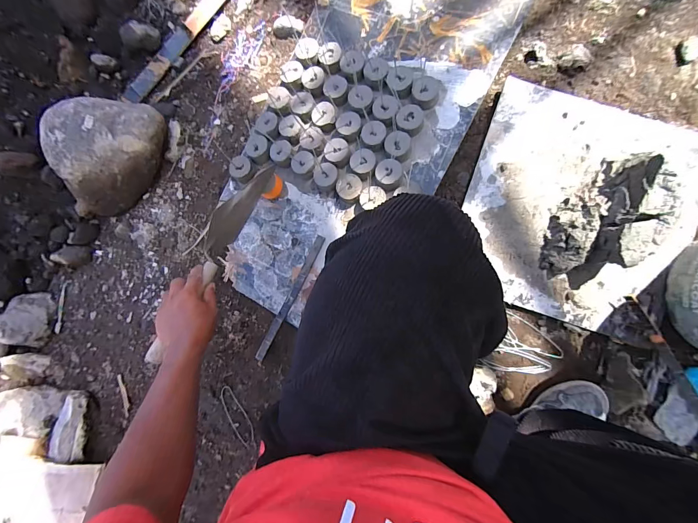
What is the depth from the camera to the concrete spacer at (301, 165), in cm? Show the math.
Edge pixels: (303, 150), (303, 176)
Physical span parallel to the image plane ≈ 5.7 cm
Apparent span = 176 - 150 = 26 px
Focal length ≈ 320 px
Distance = focal length · physical span / apparent span = 320 · 5.7 / 26 = 70.2 cm
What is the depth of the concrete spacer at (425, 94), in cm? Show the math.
Edge pixels: (425, 75), (425, 109)
Physical span parallel to the image plane ≈ 6.9 cm
Apparent span = 109 - 75 = 34 px
Distance = focal length · physical span / apparent span = 320 · 6.9 / 34 = 64.9 cm
